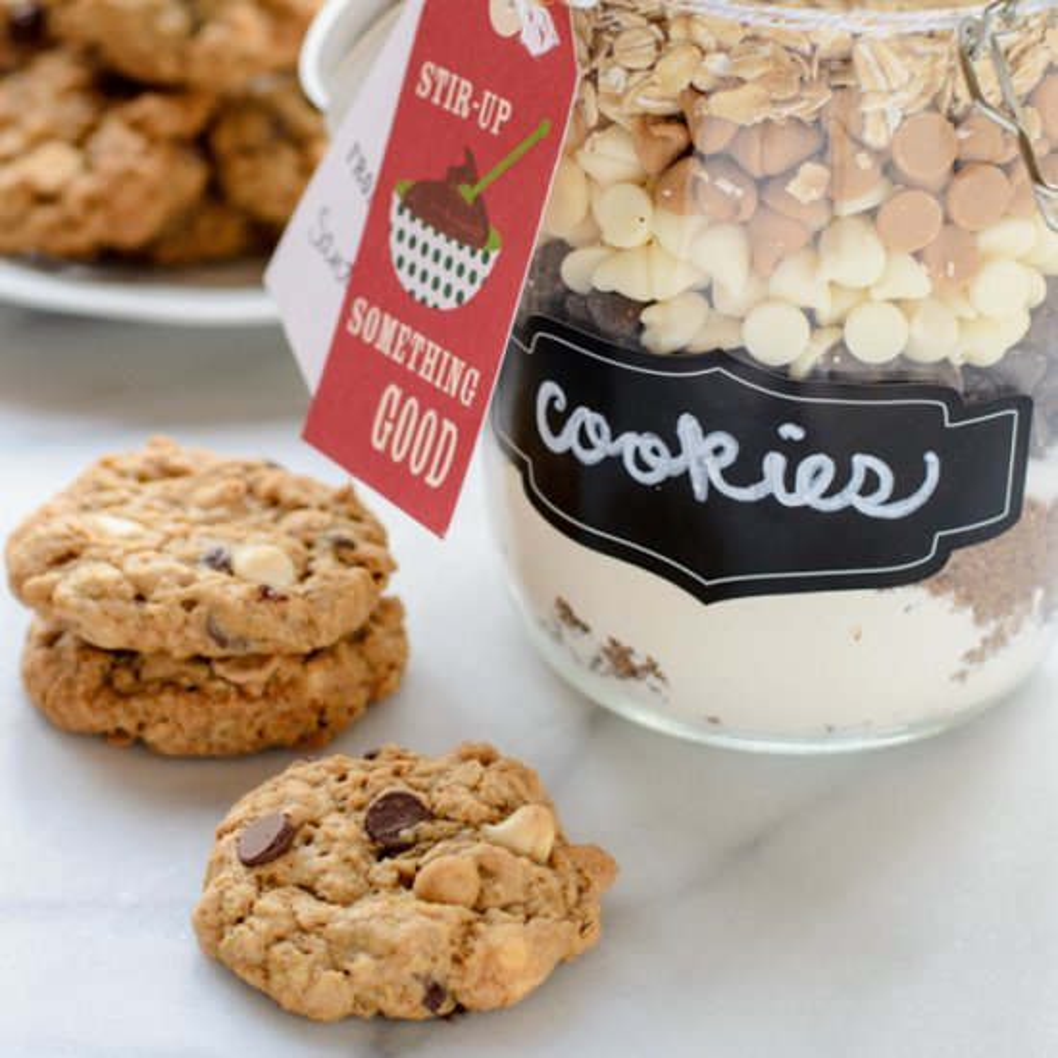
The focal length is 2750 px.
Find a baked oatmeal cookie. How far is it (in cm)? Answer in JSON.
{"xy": [399, 885], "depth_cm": 44.9}
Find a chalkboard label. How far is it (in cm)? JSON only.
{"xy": [755, 468], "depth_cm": 46.3}
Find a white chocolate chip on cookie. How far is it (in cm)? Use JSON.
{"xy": [526, 833], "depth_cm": 45.6}
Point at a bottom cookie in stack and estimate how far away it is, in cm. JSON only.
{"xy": [214, 691], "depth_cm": 49.7}
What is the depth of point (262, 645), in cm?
48.9
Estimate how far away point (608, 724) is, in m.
0.521
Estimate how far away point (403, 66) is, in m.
0.479
